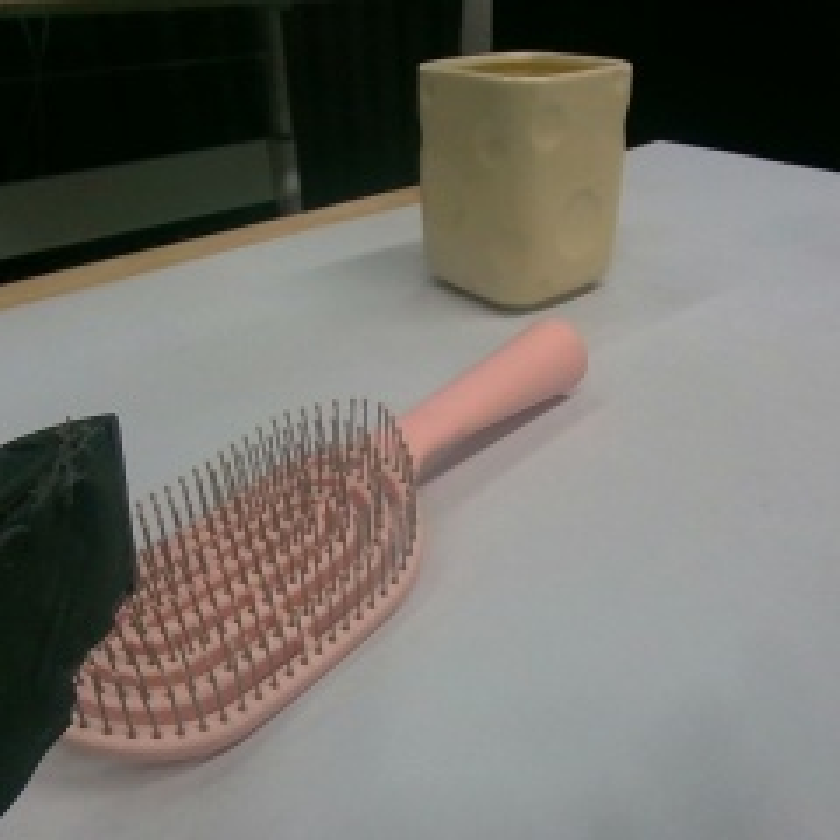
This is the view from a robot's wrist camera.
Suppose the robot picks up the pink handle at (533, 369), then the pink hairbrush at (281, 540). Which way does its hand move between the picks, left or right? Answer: Left
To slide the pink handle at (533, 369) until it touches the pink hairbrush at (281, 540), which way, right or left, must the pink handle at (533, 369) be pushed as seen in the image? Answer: Left
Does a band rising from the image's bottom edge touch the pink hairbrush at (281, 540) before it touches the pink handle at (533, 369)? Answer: Yes
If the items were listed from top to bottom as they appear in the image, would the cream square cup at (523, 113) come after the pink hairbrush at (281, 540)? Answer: No
